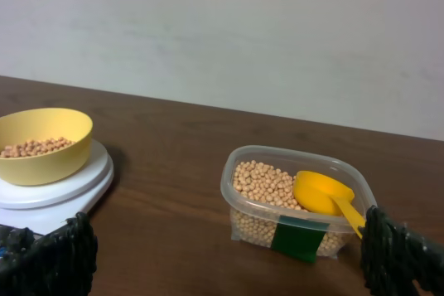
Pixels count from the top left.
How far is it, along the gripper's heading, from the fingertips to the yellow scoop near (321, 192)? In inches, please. 6.2 inches
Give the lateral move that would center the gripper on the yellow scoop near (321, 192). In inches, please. right 3.9 inches
